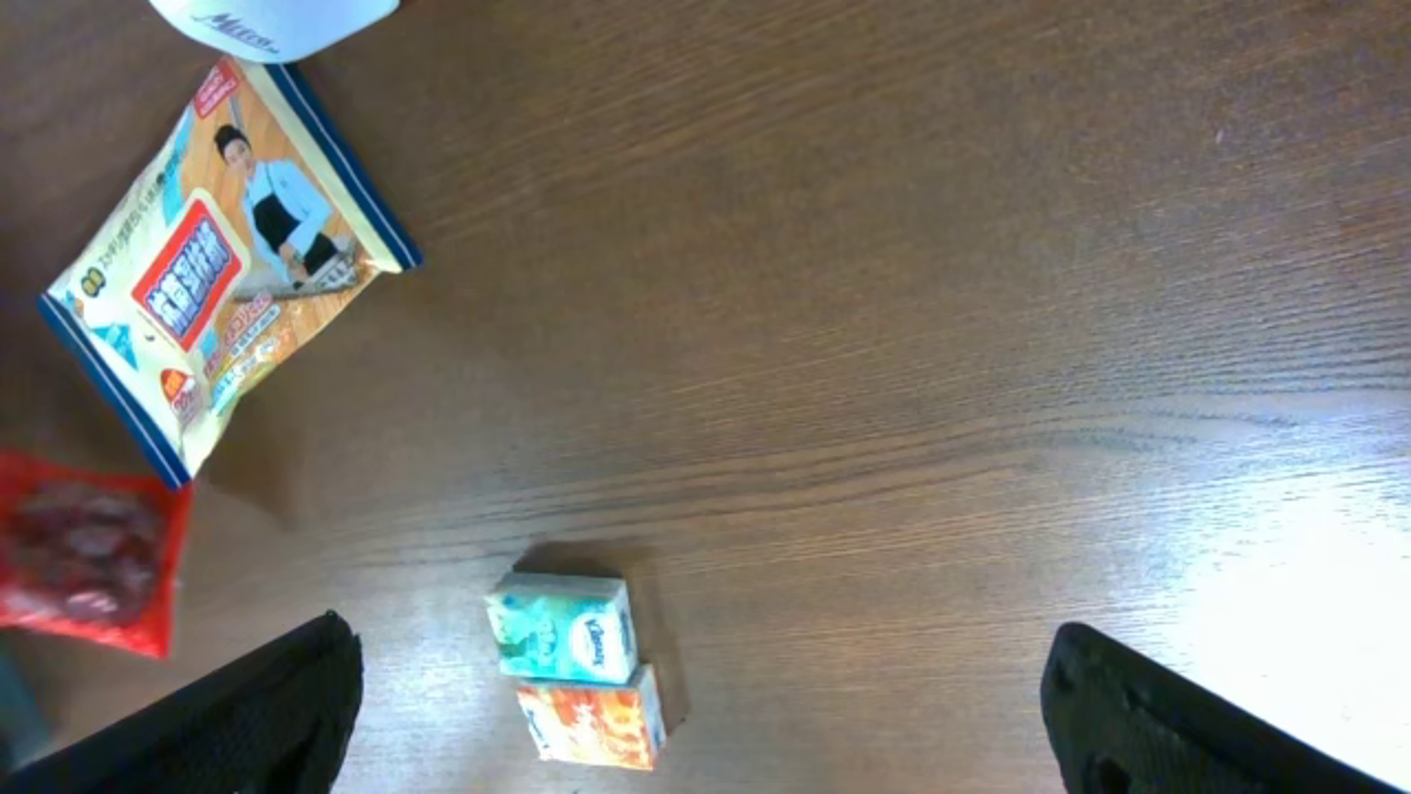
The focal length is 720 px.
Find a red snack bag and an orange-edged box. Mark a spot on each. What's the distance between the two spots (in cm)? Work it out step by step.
Red snack bag: pixel (91, 526), depth ≈ 41.4 cm
Orange-edged box: pixel (596, 724), depth ≈ 38.4 cm
Difference in the image plane ≈ 31.6 cm
Depth difference = 41.4 − 38.4 = 3.0 cm
Straight-line distance = √(difference in the image plane² + depth difference²) = √(31.6² + 3.0²) = 31.7 cm
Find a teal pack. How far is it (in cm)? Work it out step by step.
Position in the image: (561, 616)
Edge pixels: (559, 678), (565, 577)
Size in pixels = √((565 − 559)² + (678 − 577)²) = 101 px
Physical size ≈ 5.5 cm
Depth = focal length × physical size / size in pixels = 720 × 5.5 / 101 = 39.2 cm
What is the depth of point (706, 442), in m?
0.35
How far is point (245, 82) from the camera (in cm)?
33.6
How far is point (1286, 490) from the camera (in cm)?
28.5
